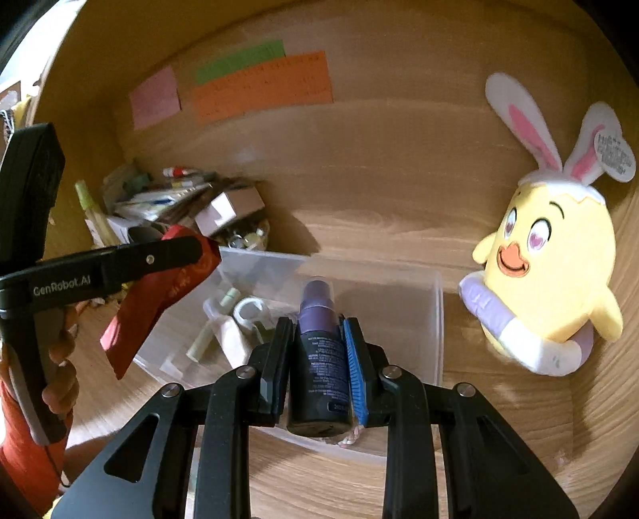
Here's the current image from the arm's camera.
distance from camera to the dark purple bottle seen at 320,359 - 0.092 metres.
